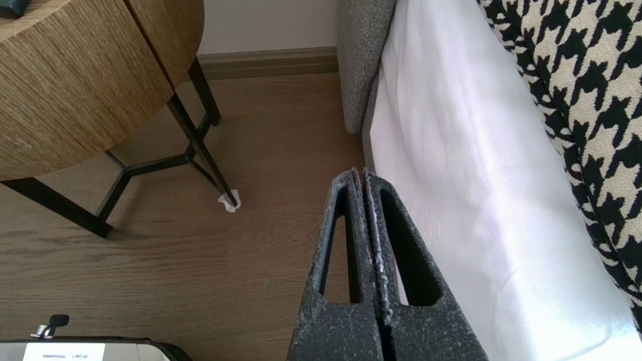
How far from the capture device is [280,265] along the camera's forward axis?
783mm

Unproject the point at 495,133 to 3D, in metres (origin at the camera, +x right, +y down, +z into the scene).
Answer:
(0.101, -0.027, 0.223)

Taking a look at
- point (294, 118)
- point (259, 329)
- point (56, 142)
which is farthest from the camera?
point (294, 118)

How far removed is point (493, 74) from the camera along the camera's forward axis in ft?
0.746

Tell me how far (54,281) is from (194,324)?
30.9 cm

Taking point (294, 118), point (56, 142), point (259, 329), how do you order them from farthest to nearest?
point (294, 118), point (259, 329), point (56, 142)

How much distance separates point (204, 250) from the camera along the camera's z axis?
79.8 centimetres

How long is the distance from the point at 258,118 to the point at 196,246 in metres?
0.357

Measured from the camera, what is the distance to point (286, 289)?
76.2 cm

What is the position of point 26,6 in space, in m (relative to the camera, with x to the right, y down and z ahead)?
(-0.205, -0.121, 0.269)

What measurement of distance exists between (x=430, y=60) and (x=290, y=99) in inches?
29.36

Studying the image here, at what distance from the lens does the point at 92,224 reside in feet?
2.455

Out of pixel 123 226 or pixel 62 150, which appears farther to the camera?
pixel 123 226

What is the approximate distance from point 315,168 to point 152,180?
36.9 centimetres

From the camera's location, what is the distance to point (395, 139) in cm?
43.4

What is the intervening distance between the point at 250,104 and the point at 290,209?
0.324 metres

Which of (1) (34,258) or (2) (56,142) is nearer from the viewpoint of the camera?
(2) (56,142)

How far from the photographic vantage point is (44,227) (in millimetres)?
815

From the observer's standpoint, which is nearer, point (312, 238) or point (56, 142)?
point (56, 142)

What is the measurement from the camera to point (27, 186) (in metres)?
0.587

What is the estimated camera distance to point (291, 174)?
2.896 feet

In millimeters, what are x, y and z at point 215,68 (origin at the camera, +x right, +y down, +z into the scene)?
(-283, -299, 1034)
